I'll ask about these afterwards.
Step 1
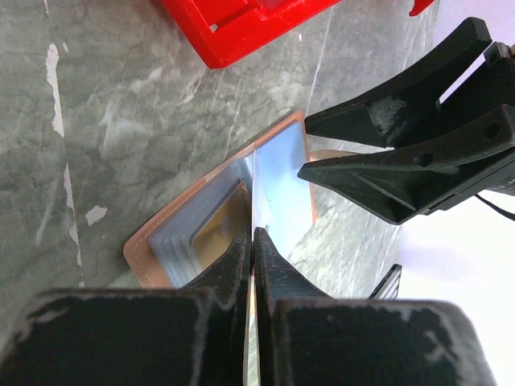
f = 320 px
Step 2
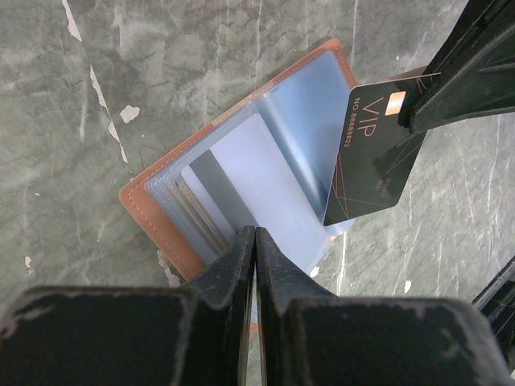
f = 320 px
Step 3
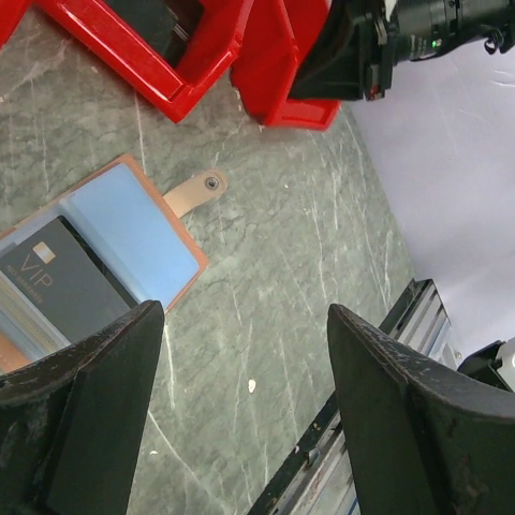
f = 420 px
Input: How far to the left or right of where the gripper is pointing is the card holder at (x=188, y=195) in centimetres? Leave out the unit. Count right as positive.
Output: -5.0
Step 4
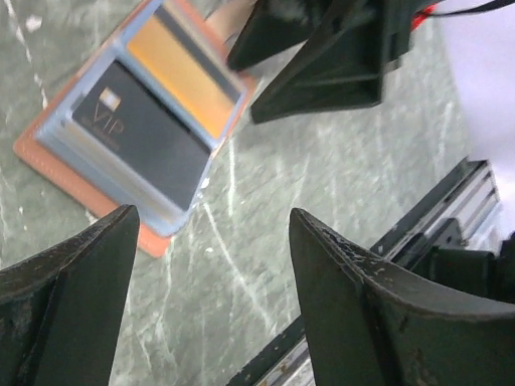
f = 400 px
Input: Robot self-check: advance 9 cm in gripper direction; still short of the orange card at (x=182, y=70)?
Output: yes
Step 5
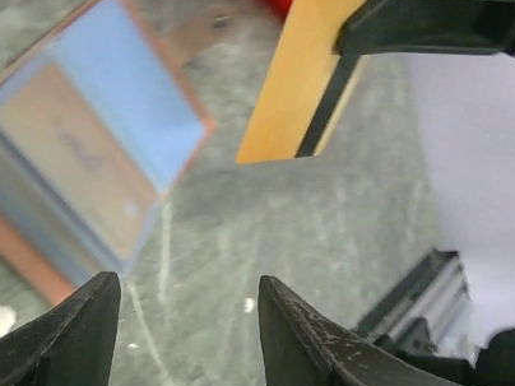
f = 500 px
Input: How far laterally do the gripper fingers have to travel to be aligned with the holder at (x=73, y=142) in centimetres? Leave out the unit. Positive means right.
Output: -5.7
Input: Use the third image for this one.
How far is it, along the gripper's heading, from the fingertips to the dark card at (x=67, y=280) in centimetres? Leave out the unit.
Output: 6.0
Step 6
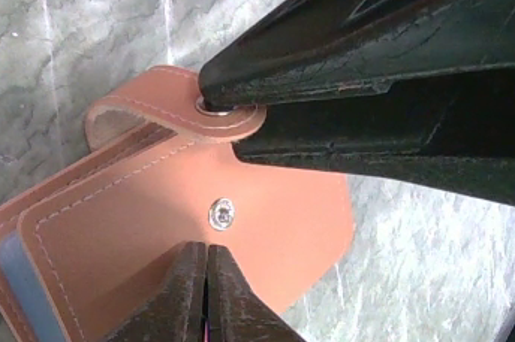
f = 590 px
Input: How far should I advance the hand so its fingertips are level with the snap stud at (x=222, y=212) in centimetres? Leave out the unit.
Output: 1.3
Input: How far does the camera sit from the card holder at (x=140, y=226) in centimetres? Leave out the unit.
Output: 13.9
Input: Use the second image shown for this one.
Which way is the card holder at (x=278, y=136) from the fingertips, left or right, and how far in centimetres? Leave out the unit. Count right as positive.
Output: 0.9
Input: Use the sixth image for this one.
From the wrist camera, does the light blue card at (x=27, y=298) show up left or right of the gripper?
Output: left
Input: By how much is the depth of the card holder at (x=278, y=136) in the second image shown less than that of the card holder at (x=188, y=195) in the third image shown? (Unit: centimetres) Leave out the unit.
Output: 16.1
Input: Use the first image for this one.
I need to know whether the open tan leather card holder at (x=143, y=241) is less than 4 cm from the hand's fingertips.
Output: no
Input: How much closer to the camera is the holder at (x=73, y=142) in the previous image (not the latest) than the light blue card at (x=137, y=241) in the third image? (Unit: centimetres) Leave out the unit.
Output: 5.8
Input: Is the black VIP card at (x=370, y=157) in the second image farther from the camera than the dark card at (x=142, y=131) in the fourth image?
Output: no
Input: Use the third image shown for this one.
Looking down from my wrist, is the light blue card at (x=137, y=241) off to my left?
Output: yes
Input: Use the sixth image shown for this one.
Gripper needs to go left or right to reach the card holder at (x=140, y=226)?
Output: left
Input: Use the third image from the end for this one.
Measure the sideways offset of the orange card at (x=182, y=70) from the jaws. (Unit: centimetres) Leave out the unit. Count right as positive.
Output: -2.5
